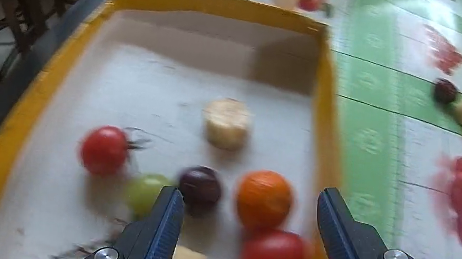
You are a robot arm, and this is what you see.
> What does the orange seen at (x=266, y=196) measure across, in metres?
0.030m
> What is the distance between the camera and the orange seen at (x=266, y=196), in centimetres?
16.5cm
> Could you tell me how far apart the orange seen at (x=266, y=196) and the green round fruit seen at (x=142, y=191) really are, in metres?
0.065m
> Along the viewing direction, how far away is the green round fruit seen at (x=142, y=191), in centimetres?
16.4cm
